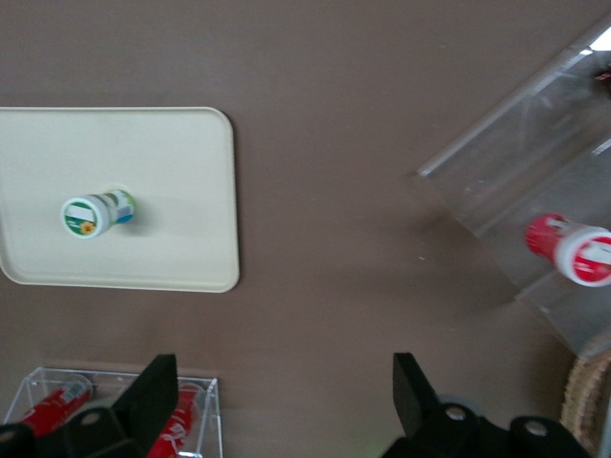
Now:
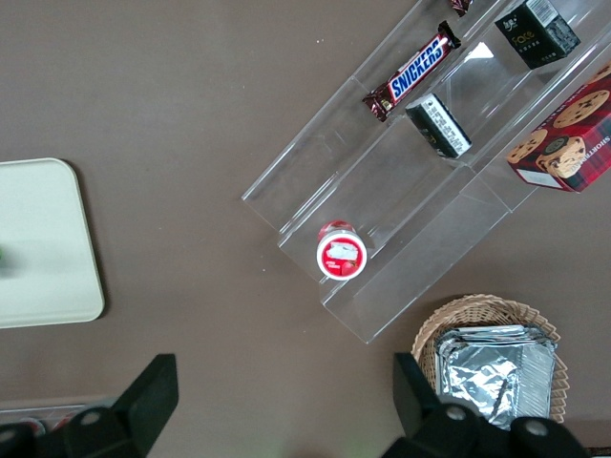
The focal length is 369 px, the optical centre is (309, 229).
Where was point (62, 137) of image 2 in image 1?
[222, 85]
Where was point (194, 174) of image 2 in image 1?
[365, 141]
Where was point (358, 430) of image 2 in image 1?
hidden
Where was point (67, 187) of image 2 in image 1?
[219, 142]
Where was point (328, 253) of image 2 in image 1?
[583, 253]
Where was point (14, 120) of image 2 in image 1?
[172, 61]
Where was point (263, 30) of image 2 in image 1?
out of view
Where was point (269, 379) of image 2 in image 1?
hidden
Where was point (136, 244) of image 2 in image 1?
[283, 214]
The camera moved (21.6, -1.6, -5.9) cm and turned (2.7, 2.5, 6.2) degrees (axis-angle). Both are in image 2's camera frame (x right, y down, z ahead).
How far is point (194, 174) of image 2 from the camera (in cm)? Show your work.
Match in image 1: (365, 141)
Lens distortion: small
With the camera's turn undone = (365, 141) rotated by (-2.7, -2.5, -6.2) degrees = (339, 155)
Parallax in x = 339 - 194 = 145 px
Pixels from centre = 339 - 309 = 30 px
Depth = (focal length * move right - pixels from centre * move ahead) / parallax = (369 * 21.6 - 30 * (-5.9)) / 145 = (7970.4 - (-177)) / 145 = 8147.4 / 145 = 56.2 cm
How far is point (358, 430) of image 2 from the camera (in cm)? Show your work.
Match in image 1: hidden, so can't triangulate
Depth ~ 65.0 cm
